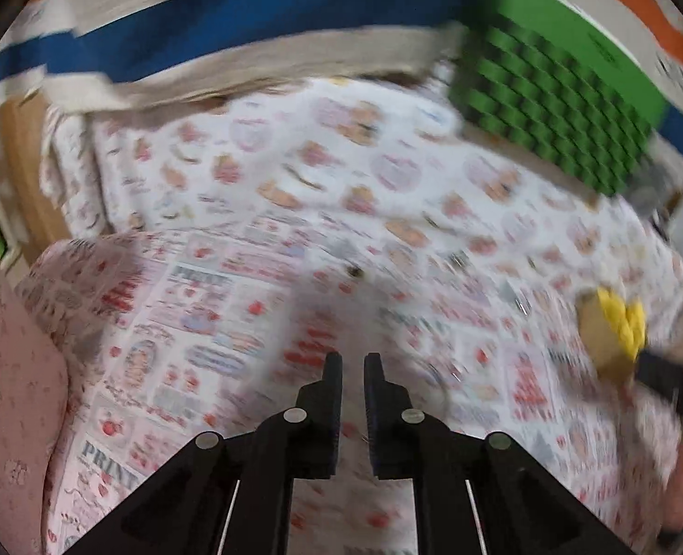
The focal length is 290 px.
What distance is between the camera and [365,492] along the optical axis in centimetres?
12.3

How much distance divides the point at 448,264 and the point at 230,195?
23.0 centimetres

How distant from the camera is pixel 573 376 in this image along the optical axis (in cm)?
19.5

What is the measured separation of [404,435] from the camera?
7.1 cm

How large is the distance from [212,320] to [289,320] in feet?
0.187

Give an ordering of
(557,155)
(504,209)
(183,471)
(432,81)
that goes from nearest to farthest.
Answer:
(183,471) < (557,155) < (504,209) < (432,81)

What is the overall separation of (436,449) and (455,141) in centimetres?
21.9

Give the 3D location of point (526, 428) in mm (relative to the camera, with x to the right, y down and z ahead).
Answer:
(136, 111, 157)

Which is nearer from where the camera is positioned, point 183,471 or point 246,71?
point 183,471

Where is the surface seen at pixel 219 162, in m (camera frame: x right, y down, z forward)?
(-0.118, -0.111, 0.240)

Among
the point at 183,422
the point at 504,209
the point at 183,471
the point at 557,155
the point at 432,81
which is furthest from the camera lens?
the point at 432,81

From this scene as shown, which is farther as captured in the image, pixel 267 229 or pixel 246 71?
pixel 267 229

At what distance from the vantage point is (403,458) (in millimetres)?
65

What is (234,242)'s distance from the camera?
24.7 centimetres

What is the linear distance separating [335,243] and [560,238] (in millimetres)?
237

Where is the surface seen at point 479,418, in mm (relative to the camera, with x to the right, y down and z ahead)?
(94, 95, 160)

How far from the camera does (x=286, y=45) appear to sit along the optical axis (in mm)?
157

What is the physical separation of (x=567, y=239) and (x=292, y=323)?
0.285 metres

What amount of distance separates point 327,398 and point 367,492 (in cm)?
8.6

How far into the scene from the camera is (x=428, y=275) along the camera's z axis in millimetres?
252

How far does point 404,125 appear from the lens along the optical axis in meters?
0.201

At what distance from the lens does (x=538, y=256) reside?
256 mm

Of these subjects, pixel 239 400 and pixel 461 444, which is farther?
pixel 239 400
